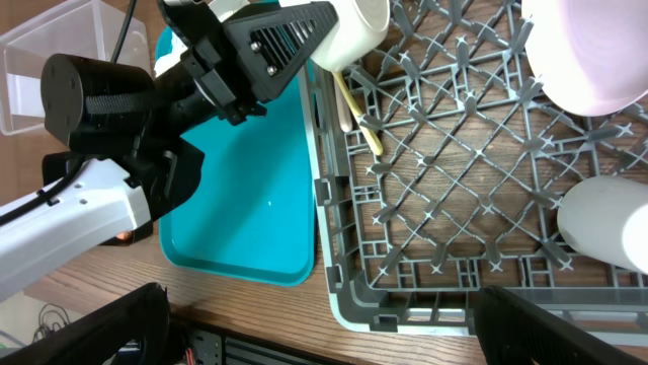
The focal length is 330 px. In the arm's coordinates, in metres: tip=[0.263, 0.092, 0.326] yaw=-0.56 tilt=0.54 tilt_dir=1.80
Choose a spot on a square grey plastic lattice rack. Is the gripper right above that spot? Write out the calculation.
Square grey plastic lattice rack: at (437, 211)
Where the gripper would land: (428, 195)
Gap right in the picture ≈ 0.011 m
Gap up in the picture ≈ -0.019 m
Picture right, in the arm's axes = (cos(yaw), sin(yaw)) = (cos(-0.56), sin(-0.56)) = (0.847, -0.531)
Picture up, in the arm's axes = (-sin(yaw), cos(yaw)) = (0.531, 0.847)
Move = gap right × picture right + gap up × picture up = 0.011 × (0.847, -0.531) + (-0.019) × (0.531, 0.847) = (-0.001, -0.022) m
Target = tip + move = (0.263, 0.092) + (-0.001, -0.022) = (0.262, 0.070) m
Distance to move = √((-0.001)² + (-0.022)²) = 0.022 m
Lined up (within 0.02 m)? 0.022 ≥ 0.02, so no
